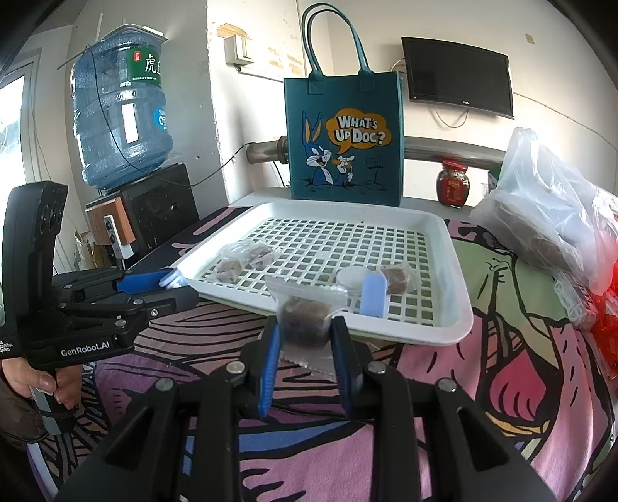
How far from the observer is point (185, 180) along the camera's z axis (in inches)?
21.18

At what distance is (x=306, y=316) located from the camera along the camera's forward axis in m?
0.11

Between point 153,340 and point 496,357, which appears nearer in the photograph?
point 496,357

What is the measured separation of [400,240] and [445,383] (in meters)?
0.28

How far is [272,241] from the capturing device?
34.3cm

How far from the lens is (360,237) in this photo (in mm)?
328

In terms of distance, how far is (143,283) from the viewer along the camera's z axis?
0.17m

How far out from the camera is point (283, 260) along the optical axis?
0.965 feet

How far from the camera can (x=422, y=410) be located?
0.200ft

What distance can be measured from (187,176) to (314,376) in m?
0.58

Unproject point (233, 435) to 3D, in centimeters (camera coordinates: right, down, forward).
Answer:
(-1.9, 4.5, 4.7)

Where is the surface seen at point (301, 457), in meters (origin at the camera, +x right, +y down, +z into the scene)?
(-0.003, 0.124, 0.111)

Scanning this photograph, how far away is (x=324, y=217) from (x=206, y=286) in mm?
236

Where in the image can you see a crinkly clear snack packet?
(305, 308)

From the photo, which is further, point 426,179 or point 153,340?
point 426,179

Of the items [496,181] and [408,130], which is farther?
[408,130]

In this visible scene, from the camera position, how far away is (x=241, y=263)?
0.880 feet

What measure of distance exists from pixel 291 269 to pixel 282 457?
0.654 feet
